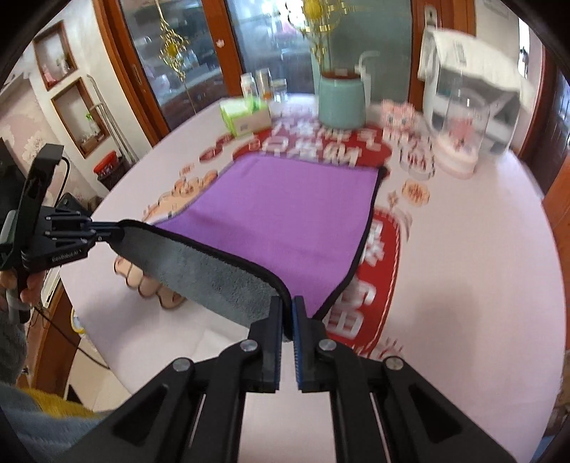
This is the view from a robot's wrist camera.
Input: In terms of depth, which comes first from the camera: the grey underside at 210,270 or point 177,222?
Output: the grey underside at 210,270
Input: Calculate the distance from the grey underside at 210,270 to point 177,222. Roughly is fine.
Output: 24 cm
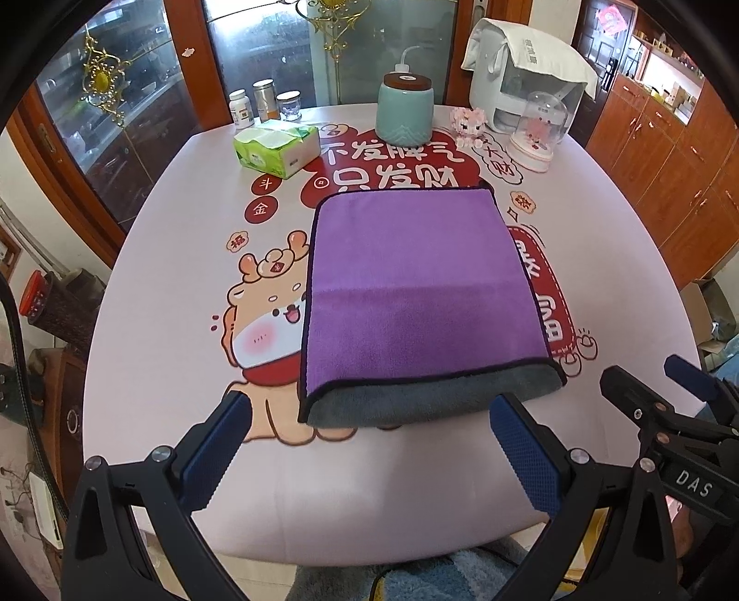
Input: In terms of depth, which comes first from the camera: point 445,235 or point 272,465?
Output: point 272,465
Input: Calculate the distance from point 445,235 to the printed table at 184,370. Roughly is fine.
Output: 38 cm
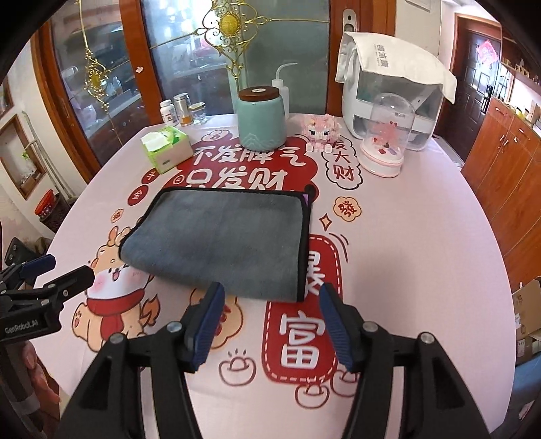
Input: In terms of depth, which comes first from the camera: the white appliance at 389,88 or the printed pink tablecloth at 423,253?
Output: the printed pink tablecloth
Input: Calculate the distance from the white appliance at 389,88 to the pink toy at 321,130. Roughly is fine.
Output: 22 cm
